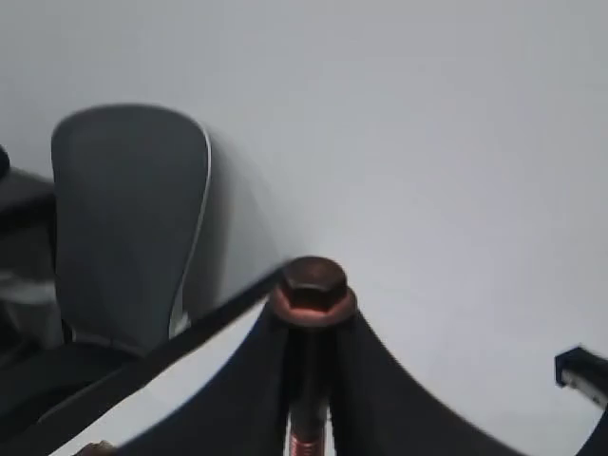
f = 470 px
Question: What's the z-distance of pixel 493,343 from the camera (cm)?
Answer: 66.3 centimeters

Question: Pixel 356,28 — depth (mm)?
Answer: 696 millimeters

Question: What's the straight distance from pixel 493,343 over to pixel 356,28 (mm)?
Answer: 494 millimeters

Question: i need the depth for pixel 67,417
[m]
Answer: 0.533 meters

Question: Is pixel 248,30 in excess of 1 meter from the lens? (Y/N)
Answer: N

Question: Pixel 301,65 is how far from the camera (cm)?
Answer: 76.4 centimeters

